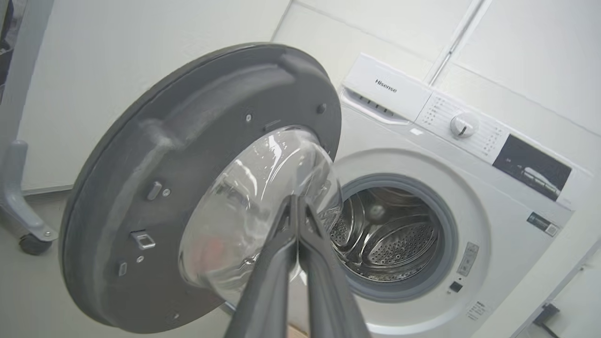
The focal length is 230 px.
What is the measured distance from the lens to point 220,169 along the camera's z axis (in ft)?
0.713

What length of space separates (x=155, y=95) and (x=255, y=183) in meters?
0.114

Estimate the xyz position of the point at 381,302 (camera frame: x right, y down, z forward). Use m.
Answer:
(0.202, 0.342, 0.571)

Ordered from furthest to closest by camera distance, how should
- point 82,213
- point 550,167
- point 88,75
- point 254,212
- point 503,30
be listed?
point 503,30 → point 88,75 → point 550,167 → point 254,212 → point 82,213

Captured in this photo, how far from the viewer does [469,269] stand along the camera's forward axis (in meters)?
0.506

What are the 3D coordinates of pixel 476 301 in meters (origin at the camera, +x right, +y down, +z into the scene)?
(0.395, 0.305, 0.502)

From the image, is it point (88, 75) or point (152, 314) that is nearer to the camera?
point (152, 314)

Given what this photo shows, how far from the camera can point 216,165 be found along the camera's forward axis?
21.3cm

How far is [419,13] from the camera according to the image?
2.911 ft

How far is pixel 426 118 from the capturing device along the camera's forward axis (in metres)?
0.487

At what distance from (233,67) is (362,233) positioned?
52.4cm

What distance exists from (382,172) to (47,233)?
37.09 inches

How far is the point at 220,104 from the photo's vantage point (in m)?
0.200

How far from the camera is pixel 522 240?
0.466m

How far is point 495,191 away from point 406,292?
0.306 m

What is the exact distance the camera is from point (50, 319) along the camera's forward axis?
448 millimetres

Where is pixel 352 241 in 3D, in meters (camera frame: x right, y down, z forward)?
(0.137, 0.201, 0.609)

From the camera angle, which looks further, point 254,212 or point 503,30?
point 503,30

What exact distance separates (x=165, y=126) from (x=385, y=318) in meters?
0.649

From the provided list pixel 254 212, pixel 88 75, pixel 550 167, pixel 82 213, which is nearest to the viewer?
pixel 82 213

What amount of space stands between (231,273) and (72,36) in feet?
2.254

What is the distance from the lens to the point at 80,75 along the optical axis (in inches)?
22.68

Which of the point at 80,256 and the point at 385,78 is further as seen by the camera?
the point at 385,78
